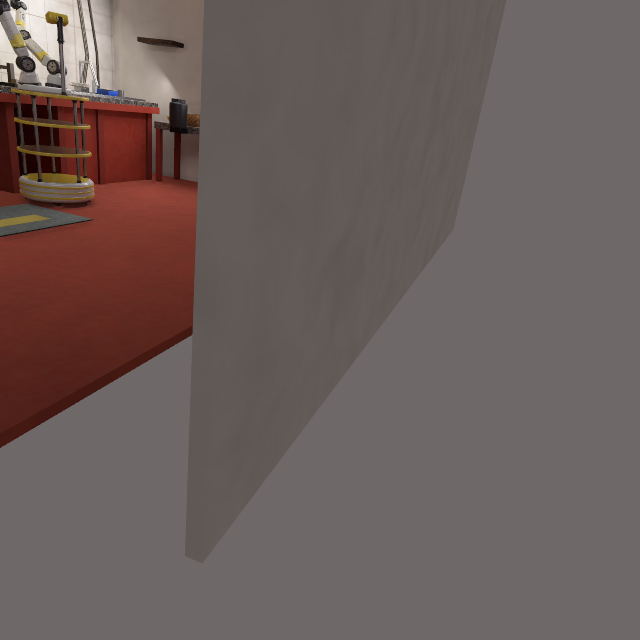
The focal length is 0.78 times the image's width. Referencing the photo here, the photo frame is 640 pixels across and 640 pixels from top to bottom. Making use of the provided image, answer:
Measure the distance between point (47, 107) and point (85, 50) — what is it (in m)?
1.74

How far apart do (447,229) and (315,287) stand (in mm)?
3900

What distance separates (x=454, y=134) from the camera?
3.69 m

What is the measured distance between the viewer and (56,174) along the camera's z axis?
4.63m

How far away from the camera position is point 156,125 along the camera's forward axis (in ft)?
19.63

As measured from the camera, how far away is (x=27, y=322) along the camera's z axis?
88.08 inches

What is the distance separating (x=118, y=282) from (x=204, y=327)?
209.7 cm

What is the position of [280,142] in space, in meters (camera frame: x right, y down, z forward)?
(-0.081, -0.365, 1.027)

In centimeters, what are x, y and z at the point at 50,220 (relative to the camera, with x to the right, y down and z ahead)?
(-206.2, -76.1, 382.5)

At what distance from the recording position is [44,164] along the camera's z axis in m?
5.05

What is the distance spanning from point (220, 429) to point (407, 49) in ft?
4.93

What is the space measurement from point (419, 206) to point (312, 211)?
1.82 meters

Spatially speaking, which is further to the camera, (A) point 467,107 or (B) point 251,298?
(A) point 467,107

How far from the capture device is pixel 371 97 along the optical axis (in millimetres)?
1538

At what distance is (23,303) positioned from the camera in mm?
2417

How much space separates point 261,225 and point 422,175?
1.99 m

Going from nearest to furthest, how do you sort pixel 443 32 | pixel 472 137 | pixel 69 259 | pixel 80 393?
pixel 80 393 < pixel 443 32 < pixel 69 259 < pixel 472 137

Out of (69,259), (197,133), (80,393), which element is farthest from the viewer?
(197,133)

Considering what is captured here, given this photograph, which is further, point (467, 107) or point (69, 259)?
point (467, 107)

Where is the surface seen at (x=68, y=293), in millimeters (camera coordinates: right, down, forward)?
(-1309, -138, 2601)

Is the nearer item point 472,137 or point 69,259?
point 69,259

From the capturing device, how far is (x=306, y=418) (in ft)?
5.76

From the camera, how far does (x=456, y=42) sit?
276.2 cm
